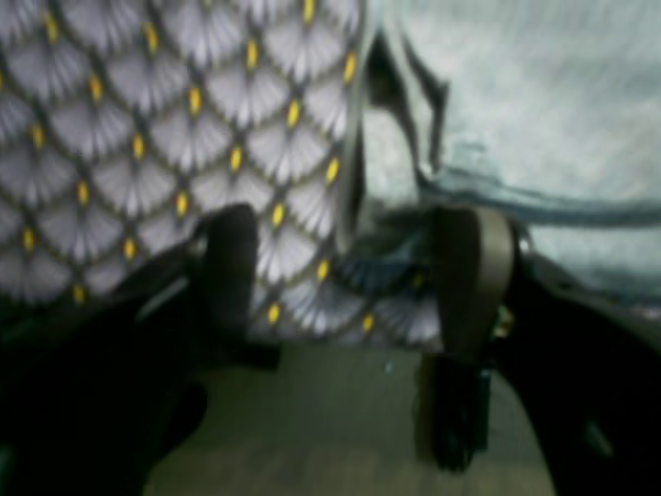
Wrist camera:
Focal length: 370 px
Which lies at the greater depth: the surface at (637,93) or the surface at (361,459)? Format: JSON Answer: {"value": "surface at (361,459)"}
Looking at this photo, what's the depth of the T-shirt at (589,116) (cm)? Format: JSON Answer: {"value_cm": 14.4}
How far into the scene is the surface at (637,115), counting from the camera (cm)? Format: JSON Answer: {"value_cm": 14.4}
